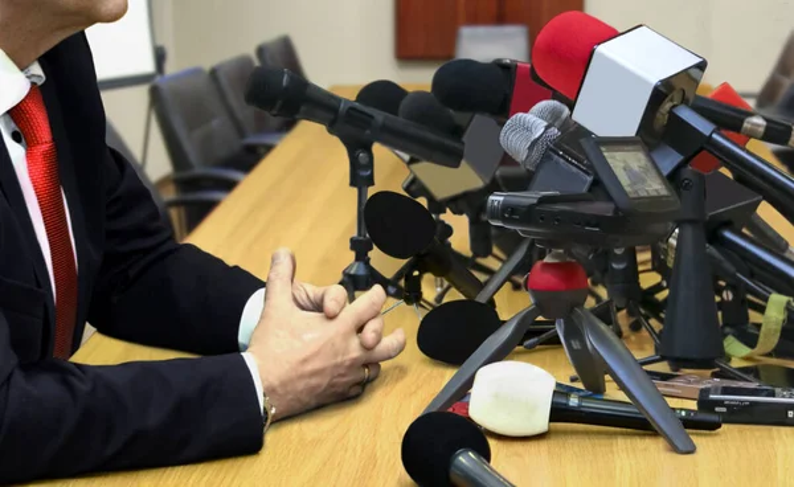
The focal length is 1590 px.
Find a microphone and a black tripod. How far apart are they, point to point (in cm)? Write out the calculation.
Microphone: pixel (543, 404), depth ≈ 121.4 cm
Black tripod: pixel (578, 343), depth ≈ 122.2 cm
Offset in the image plane ≈ 5.4 cm
Depth offset = 122.2 - 121.4 = 0.8 cm
Straight-line distance = sqrt(offset in the image plane^2 + depth offset^2) = sqrt(5.4^2 + 0.8^2) = 5.5 cm
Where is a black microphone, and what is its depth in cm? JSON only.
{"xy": [346, 117], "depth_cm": 143.2}
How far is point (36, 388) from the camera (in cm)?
118.9
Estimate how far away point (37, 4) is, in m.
1.324
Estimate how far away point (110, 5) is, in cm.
137.2
